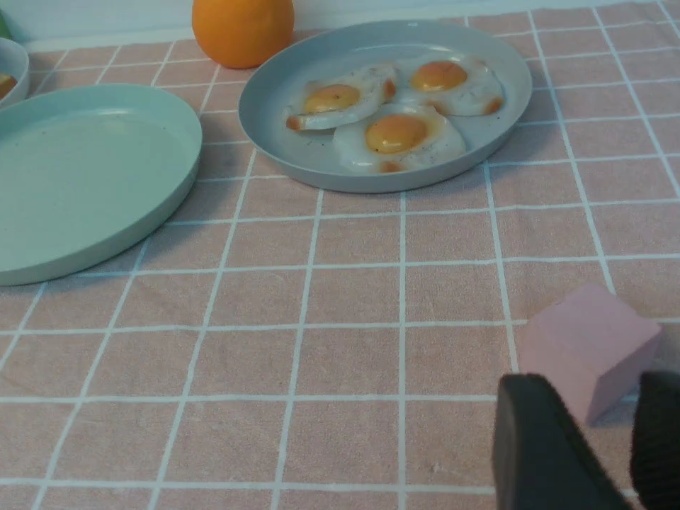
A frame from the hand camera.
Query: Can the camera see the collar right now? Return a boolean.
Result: false
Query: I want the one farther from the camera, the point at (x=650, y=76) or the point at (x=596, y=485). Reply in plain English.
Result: When the point at (x=650, y=76) and the point at (x=596, y=485) are compared by camera distance, the farther is the point at (x=650, y=76).
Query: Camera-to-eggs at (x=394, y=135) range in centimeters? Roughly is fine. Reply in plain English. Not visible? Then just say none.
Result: The eggs at (x=394, y=135) sit 39 centimetres from the camera.
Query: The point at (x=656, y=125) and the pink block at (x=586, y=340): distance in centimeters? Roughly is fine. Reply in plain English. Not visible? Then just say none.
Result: The distance separating the point at (x=656, y=125) and the pink block at (x=586, y=340) is roughly 21 centimetres.
